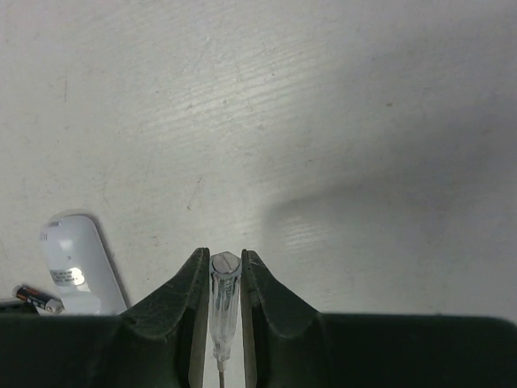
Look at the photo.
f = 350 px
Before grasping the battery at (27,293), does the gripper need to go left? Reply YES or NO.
YES
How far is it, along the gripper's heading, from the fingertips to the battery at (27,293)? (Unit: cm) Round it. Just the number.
5
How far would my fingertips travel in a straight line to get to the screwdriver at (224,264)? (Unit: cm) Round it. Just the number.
1
